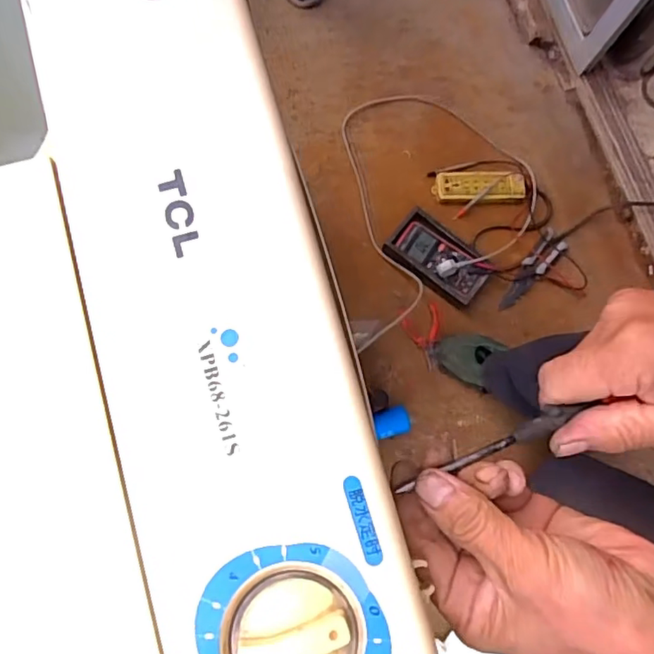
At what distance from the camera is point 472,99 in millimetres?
1406

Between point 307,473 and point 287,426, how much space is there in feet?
0.067

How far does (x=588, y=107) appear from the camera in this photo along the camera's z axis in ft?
4.892

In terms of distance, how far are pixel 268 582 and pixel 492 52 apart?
5.184ft

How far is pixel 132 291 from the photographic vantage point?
0.236m

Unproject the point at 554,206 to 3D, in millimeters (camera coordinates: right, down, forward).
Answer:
(525, -278, 1281)

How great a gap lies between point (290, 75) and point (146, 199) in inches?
50.06

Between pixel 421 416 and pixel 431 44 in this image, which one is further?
pixel 431 44

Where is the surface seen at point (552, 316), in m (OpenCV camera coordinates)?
(0.487, -0.024, 1.196)

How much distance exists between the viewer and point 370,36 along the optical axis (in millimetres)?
1463

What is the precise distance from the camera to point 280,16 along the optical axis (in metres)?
1.450

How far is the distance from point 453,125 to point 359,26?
0.391 metres

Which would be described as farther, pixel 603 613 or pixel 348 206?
pixel 348 206

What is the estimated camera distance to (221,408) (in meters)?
0.225

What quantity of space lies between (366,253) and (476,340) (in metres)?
0.303

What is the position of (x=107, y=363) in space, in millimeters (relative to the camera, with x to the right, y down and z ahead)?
(-92, 15, 232)

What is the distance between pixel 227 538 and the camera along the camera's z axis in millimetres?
218

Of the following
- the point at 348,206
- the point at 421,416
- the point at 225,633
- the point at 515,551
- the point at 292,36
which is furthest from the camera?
the point at 292,36

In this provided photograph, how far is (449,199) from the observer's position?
126.1 cm

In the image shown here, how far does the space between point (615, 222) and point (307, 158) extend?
2.527 ft

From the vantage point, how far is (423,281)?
118.2 cm

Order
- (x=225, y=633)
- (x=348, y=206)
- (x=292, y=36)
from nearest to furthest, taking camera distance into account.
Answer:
(x=225, y=633) < (x=348, y=206) < (x=292, y=36)
